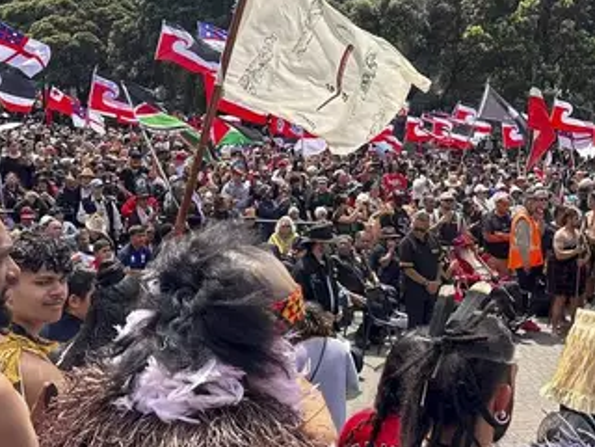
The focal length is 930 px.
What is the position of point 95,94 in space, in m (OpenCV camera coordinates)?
(-3.85, -2.49, 18.26)

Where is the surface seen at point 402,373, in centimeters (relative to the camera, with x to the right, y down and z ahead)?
(31, 44, 273)

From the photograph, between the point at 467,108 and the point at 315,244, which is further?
the point at 467,108

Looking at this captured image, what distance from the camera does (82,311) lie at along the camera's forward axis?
458cm

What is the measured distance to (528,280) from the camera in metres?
12.1

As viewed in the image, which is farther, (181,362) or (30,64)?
(30,64)

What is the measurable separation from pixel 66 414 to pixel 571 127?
1854cm

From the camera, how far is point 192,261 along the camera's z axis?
212cm

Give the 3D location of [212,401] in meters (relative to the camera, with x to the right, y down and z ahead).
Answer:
(-0.17, 0.36, 1.91)

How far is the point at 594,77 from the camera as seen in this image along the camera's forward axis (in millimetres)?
33741

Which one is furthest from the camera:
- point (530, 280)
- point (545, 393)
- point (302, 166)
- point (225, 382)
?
point (302, 166)

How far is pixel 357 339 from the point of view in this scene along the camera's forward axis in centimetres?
1079

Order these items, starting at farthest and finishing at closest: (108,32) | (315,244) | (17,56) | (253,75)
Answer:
(108,32) → (17,56) → (315,244) → (253,75)

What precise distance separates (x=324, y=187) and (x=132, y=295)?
43.2ft

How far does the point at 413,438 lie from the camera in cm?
255

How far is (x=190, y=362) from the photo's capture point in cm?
197

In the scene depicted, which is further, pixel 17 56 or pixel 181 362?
pixel 17 56

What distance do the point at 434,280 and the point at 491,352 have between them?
25.7 ft

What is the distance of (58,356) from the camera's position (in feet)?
12.1

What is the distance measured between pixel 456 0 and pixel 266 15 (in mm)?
33669

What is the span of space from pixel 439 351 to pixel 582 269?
944 cm

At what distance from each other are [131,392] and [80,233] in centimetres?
694

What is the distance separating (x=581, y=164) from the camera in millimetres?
29946
